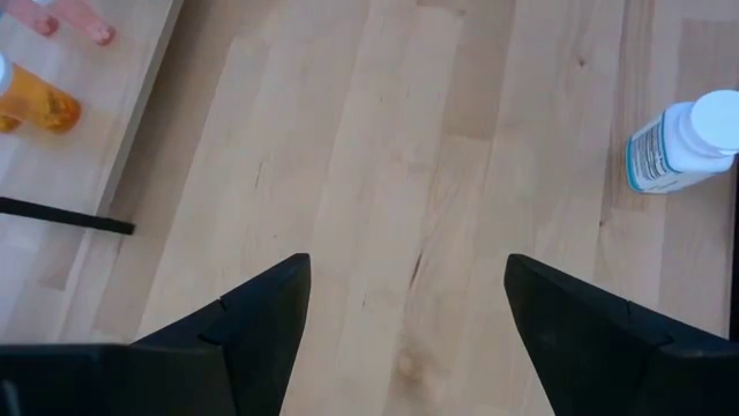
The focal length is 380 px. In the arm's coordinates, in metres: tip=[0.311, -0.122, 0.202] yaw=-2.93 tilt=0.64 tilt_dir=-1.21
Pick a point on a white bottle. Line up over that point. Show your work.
White bottle: at (681, 150)
Going straight down, the gripper lands at: (415, 306)
Offset right in the image ≈ 0.176 m
Offset up in the image ≈ 0.093 m
Image right, in the arm's axes = (cos(yaw), sin(yaw)) = (cos(-2.93), sin(-2.93)) = (-0.978, -0.210)
Image up, in the arm's axes = (-sin(yaw), cos(yaw)) = (0.210, -0.978)
Move = offset right · image right + offset up · image up = 0.176 · (-0.978, -0.210) + 0.093 · (0.210, -0.978) = (-0.153, -0.128) m
Target = tip + move = (0.311, -0.122) + (-0.153, -0.128) = (0.158, -0.250) m
Distance to move = √((-0.153)² + (-0.128)²) = 0.199 m
Lined up before moving (within 0.02 m)? 0.199 ≥ 0.02, so no
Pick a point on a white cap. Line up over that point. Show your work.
White cap: at (714, 113)
Going straight down, the gripper lands at: (415, 306)
Offset right in the image ≈ 0.187 m
Offset up in the image ≈ 0.107 m
Image right, in the arm's axes = (cos(yaw), sin(yaw)) = (cos(-2.93), sin(-2.93)) = (-0.978, -0.210)
Image up, in the arm's axes = (-sin(yaw), cos(yaw)) = (0.210, -0.978)
Move = offset right · image right + offset up · image up = 0.187 · (-0.978, -0.210) + 0.107 · (0.210, -0.978) = (-0.160, -0.144) m
Target = tip + move = (0.311, -0.122) + (-0.160, -0.144) = (0.151, -0.266) m
Distance to move = √((-0.160)² + (-0.144)²) = 0.215 m
Lined up before moving (within 0.02 m)? 0.215 ≥ 0.02, so no
